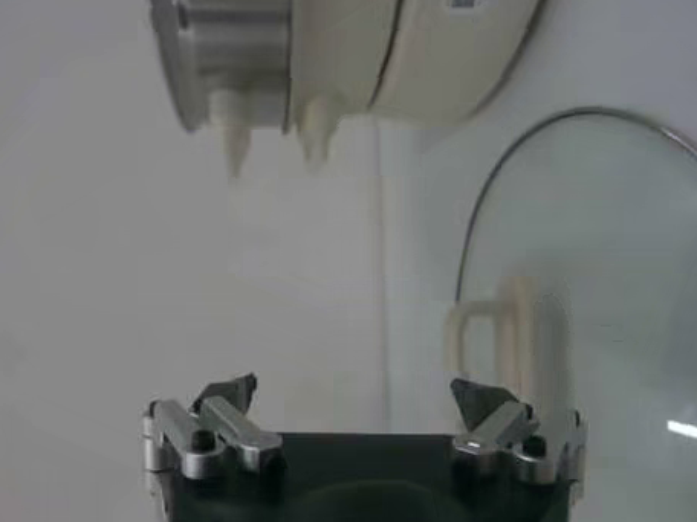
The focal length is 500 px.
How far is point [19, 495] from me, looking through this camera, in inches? Approx. 23.8 inches.
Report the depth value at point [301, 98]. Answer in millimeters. Approx. 308 millimeters.
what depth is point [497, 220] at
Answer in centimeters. Approx. 37.1 centimeters.
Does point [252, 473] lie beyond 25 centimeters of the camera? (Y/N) N.
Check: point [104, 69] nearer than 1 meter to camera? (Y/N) Y.
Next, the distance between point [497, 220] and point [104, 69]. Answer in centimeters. Approx. 53.7 centimeters.
